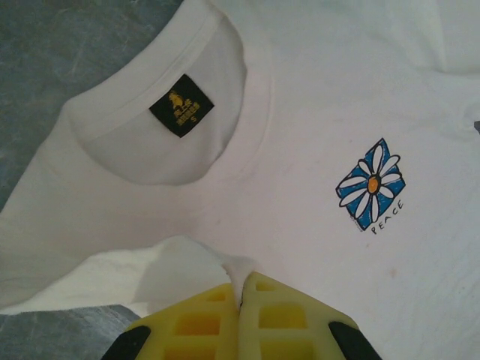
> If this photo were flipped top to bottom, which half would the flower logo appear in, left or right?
right
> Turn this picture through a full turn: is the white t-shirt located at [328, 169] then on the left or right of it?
right
